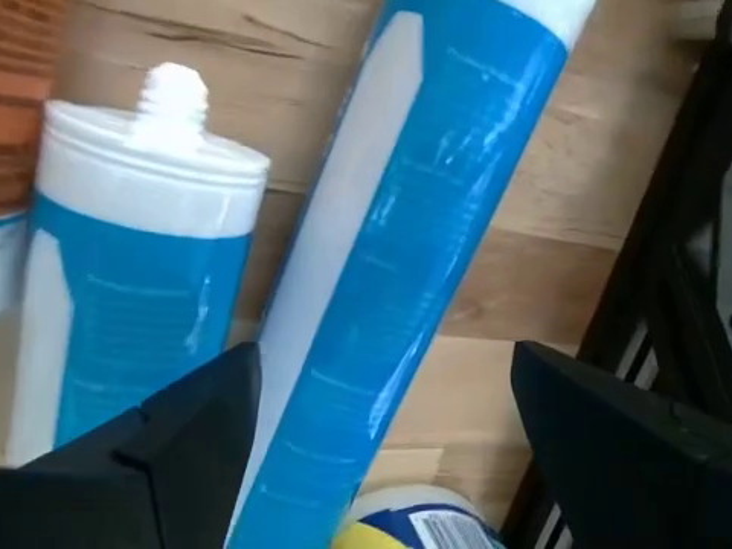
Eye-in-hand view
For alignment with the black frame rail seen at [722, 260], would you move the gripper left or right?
right
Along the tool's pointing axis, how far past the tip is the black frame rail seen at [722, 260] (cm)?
5.8 centimeters
